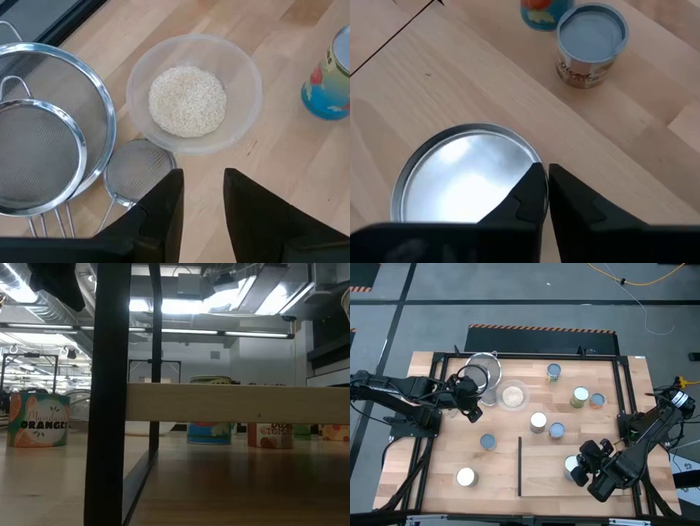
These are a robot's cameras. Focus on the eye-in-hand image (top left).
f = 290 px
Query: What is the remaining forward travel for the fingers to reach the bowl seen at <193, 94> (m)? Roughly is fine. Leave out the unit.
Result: 0.26
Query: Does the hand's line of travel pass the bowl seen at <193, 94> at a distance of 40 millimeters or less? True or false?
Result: true
